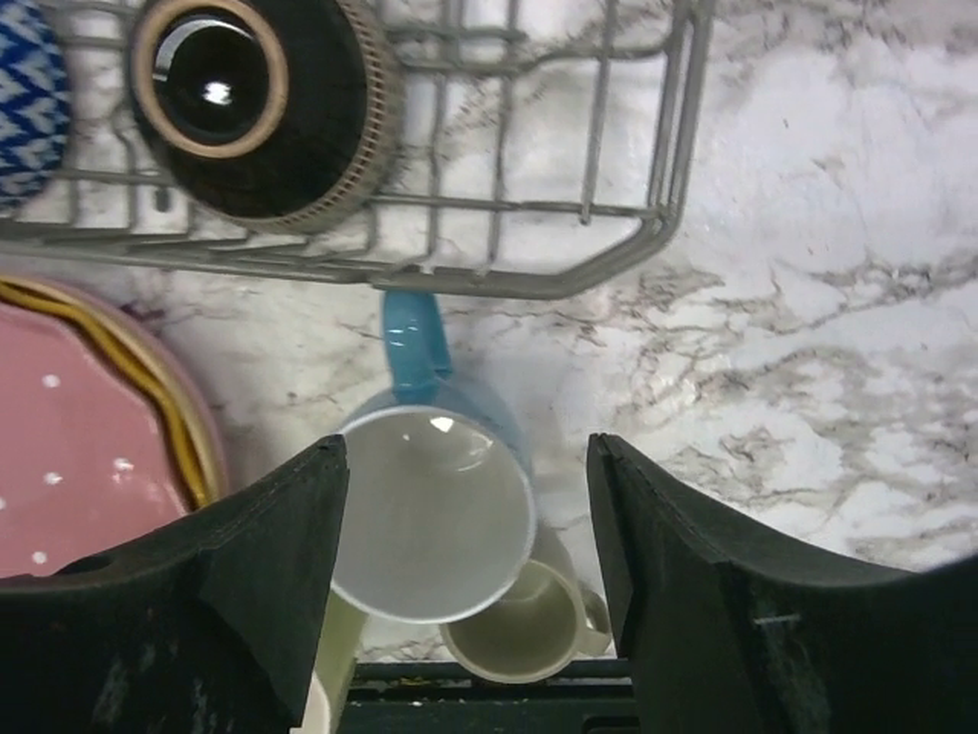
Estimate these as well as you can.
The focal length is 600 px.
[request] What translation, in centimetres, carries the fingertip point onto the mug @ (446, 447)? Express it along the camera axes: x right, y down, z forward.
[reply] (-1.6, 1.6, 13.3)
